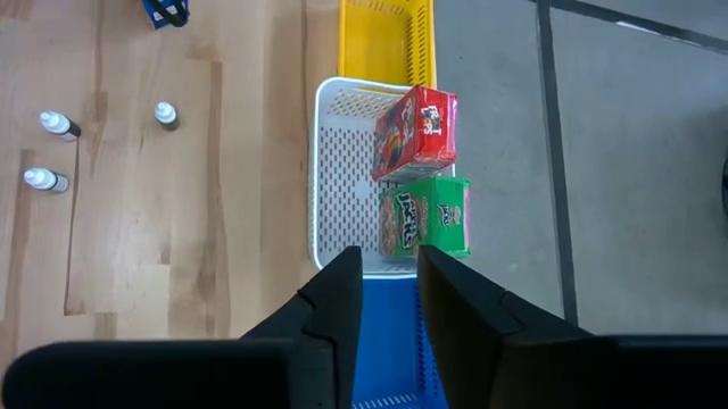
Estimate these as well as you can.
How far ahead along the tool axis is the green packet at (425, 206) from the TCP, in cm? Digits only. 22.6
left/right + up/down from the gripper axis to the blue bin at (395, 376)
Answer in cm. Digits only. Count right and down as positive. +2.7, +28.4
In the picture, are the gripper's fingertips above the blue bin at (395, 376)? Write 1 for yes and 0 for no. 1
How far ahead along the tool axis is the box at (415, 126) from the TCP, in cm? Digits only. 25.1
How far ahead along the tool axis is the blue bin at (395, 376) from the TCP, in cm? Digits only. 23.2
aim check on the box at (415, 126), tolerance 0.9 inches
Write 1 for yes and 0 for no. 0
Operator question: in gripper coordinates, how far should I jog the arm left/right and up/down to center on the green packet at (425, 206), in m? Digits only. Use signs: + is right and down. +0.048, +0.070
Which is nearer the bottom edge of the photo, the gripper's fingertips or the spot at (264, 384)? the spot at (264, 384)
